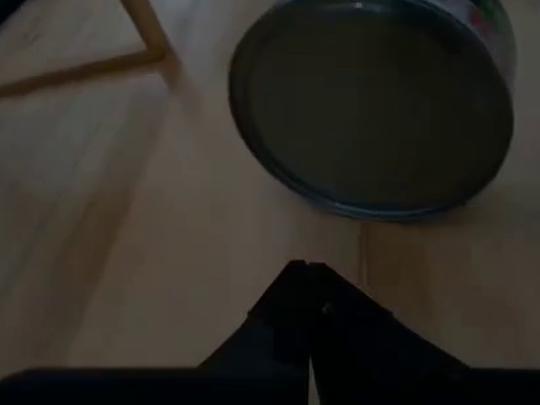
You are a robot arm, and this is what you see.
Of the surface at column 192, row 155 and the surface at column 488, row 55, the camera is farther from the surface at column 192, row 155.
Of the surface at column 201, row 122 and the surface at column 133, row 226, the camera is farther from the surface at column 201, row 122.
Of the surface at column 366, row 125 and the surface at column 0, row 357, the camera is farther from the surface at column 0, row 357.
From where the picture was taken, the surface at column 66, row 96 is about 30.4 centimeters away.
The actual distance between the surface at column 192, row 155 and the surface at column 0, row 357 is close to 11.9 centimeters.
